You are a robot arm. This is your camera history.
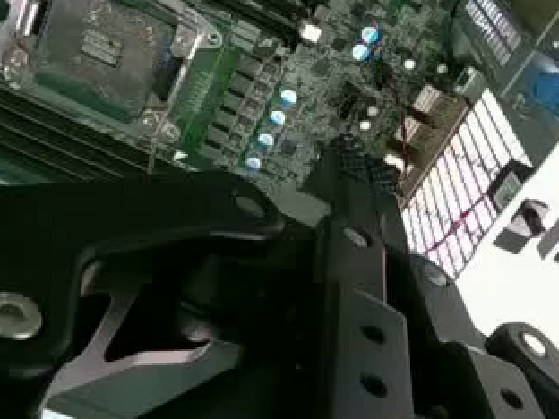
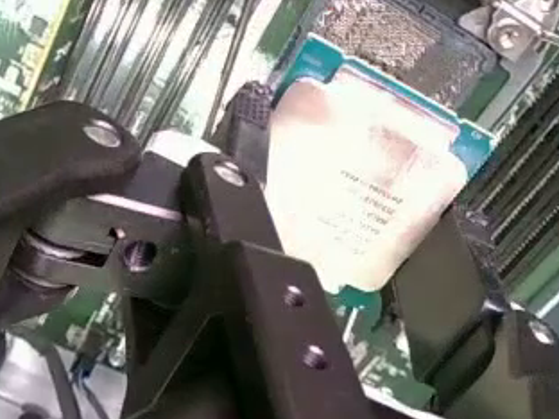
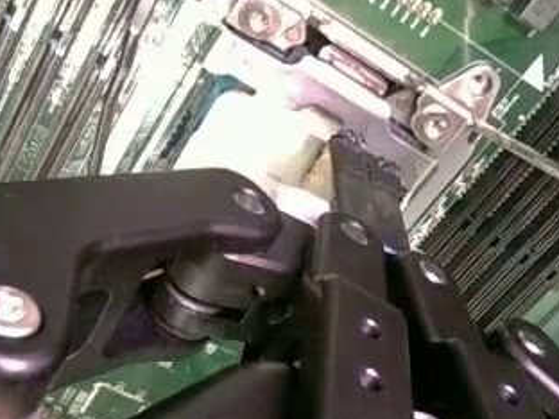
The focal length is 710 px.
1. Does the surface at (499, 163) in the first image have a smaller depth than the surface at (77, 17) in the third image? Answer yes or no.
No
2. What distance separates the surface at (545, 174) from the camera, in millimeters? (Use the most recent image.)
171
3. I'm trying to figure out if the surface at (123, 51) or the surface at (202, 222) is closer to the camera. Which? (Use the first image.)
surface at (202, 222)
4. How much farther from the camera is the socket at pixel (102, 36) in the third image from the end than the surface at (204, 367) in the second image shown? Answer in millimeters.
258
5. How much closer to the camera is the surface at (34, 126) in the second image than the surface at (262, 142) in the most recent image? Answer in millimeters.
62
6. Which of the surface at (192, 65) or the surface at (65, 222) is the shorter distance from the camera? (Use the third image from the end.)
surface at (65, 222)
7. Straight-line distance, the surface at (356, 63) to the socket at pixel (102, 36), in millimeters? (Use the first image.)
123
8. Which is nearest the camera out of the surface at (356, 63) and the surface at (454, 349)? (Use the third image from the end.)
surface at (454, 349)
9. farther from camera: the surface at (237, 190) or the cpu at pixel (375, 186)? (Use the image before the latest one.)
cpu at pixel (375, 186)
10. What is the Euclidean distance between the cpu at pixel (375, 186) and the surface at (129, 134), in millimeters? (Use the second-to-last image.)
56
